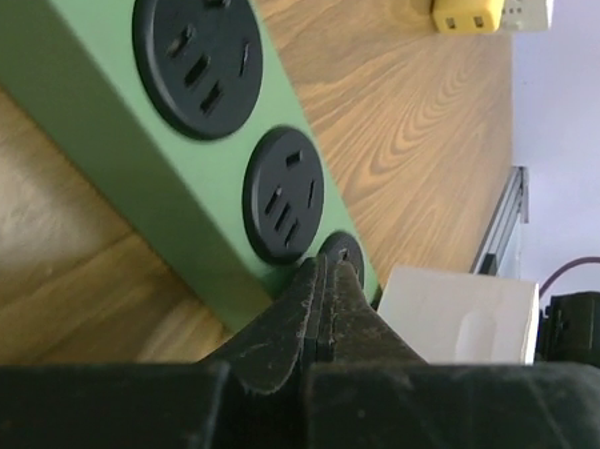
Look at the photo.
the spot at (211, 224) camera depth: 4.5 inches
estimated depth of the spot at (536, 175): 28.0 inches
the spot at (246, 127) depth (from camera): 4.7 inches
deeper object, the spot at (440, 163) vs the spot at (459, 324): the spot at (440, 163)
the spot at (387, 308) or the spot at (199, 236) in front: the spot at (199, 236)
